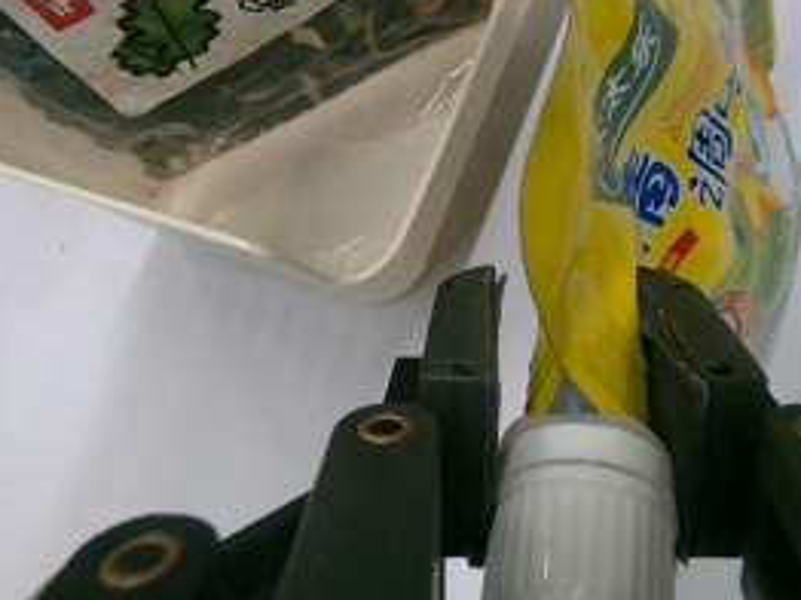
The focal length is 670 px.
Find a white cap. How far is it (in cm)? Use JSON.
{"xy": [579, 567], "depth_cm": 7.1}
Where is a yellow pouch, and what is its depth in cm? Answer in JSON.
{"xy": [661, 176], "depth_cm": 10.9}
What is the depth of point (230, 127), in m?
0.242
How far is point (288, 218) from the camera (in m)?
0.287
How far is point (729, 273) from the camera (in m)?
0.142
